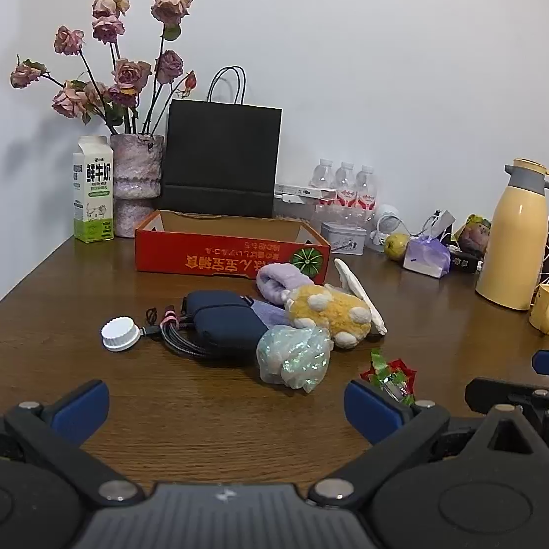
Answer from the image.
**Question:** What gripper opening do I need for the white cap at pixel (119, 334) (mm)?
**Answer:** Best guess: 42 millimetres.

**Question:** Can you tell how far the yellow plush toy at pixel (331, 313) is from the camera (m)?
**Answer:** Estimated at 0.397 metres.

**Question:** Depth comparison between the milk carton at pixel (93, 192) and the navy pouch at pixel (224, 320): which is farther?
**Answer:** Looks like the milk carton.

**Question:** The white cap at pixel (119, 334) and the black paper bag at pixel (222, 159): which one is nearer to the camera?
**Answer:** The nearer one is the white cap.

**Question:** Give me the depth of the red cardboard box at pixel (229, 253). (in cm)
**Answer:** Close to 59.6 centimetres.

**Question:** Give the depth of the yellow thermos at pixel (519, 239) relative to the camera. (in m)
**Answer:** About 0.563 metres from the camera.

